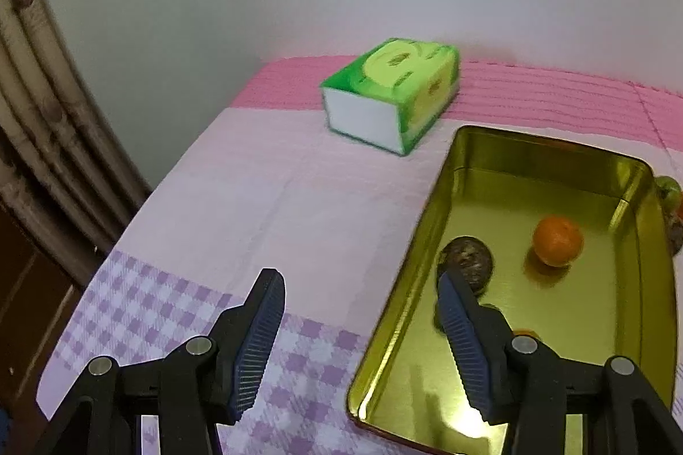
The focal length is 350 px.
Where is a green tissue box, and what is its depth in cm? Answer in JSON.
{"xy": [385, 100], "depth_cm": 30.5}
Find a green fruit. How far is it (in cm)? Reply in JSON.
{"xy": [665, 191], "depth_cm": 21.6}
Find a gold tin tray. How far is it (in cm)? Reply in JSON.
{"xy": [499, 180], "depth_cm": 29.2}
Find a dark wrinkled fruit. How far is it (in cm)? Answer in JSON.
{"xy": [467, 253], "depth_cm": 21.7}
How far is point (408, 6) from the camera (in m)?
0.431
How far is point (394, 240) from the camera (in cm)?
26.8
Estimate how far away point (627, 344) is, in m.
0.171
